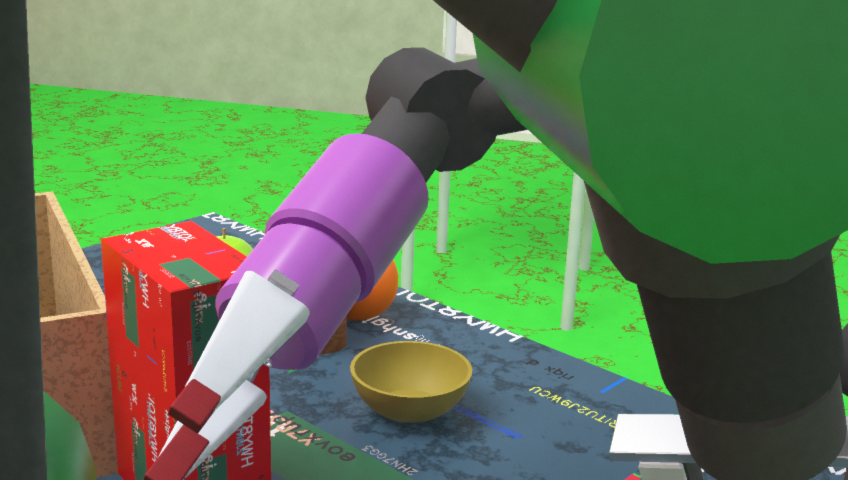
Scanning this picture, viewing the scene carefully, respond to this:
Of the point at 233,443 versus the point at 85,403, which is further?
the point at 85,403

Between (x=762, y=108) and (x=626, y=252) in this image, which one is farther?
(x=626, y=252)

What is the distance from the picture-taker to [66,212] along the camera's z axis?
3.162 meters

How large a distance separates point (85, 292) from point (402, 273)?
5.996 ft

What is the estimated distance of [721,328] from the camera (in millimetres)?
352

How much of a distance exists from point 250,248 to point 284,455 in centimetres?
28.8

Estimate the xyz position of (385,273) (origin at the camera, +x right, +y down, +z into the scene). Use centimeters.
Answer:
(-3.4, 2.9, 97.3)

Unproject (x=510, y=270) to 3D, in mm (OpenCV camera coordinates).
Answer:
(223, 79, 2869)

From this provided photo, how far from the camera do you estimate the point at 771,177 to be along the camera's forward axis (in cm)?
28.5

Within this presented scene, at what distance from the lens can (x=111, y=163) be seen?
3.610m

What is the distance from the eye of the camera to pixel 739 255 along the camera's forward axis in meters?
0.291

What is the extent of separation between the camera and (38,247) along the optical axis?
94.0cm

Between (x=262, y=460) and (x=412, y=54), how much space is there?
269 mm

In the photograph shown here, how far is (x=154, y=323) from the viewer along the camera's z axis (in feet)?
2.137

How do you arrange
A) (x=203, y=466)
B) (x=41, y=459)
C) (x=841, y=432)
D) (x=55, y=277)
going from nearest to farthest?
(x=41, y=459) < (x=841, y=432) < (x=203, y=466) < (x=55, y=277)

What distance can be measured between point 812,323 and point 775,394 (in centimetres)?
2.8

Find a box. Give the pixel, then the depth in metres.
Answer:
[169, 344], 0.639 metres

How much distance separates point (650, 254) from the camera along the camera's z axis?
1.102ft
